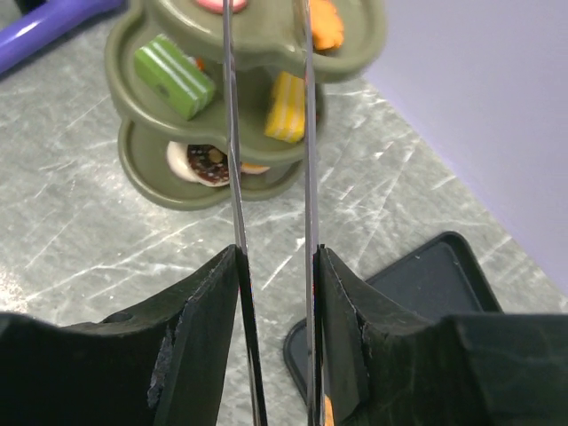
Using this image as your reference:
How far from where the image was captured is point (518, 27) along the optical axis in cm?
40.0

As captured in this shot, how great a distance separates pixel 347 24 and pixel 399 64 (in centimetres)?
31.0

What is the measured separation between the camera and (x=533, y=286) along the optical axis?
23.99 inches

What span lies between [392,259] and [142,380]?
19.98 inches

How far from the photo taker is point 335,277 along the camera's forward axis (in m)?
0.106

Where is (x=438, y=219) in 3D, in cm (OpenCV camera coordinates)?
(24.4, 1.4, 57.2)

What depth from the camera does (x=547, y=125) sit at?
452 millimetres

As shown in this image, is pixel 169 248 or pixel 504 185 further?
pixel 504 185

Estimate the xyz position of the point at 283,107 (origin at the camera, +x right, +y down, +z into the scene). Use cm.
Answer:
(-0.7, -9.9, 33.3)

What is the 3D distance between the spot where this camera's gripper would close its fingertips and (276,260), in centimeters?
32.6

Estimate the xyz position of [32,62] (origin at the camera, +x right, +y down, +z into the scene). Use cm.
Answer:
(-31.6, -18.2, 42.3)

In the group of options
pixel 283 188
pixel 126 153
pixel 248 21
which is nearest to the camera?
pixel 248 21

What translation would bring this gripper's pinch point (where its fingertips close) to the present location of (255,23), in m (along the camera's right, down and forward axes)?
(-0.018, -0.144, 0.083)

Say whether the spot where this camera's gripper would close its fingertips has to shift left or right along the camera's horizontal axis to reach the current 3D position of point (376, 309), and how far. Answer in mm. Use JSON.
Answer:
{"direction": "right", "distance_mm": 26}

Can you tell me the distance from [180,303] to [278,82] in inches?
11.56

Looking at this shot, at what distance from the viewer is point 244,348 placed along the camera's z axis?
0.435 metres

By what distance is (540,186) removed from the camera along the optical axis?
518 mm

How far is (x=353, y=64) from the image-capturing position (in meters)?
0.248

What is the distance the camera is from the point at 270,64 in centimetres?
23.5

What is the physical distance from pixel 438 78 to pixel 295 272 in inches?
13.77

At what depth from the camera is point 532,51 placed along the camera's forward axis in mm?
406

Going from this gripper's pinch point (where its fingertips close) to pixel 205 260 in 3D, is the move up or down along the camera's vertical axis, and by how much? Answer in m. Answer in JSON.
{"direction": "down", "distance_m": 0.044}

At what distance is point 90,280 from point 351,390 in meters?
0.411

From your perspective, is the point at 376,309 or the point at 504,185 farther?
the point at 504,185

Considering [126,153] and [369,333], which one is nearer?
[369,333]

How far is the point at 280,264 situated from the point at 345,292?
0.383 m

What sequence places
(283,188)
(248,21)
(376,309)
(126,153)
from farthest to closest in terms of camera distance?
(283,188) > (126,153) > (248,21) > (376,309)
